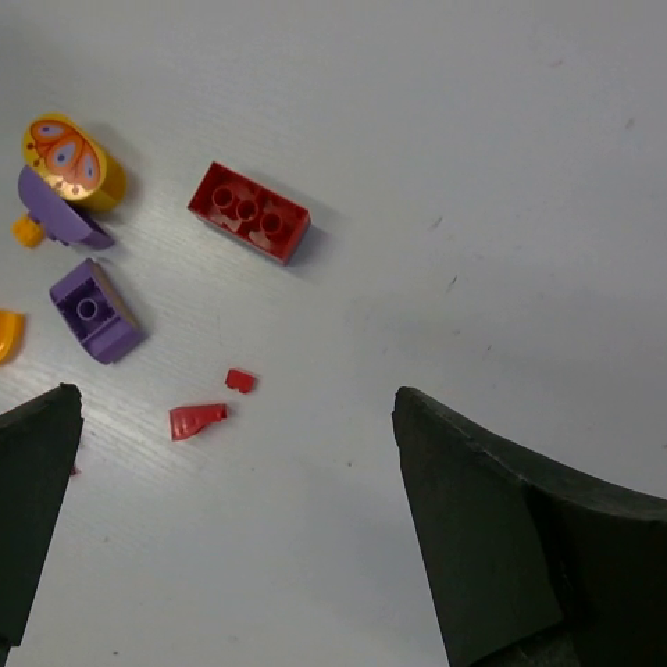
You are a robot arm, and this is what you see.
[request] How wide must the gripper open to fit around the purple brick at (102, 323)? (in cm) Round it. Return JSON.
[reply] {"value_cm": 4}
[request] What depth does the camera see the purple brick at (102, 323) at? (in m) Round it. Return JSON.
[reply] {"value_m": 0.34}
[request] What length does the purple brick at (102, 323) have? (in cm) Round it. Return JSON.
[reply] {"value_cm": 6}
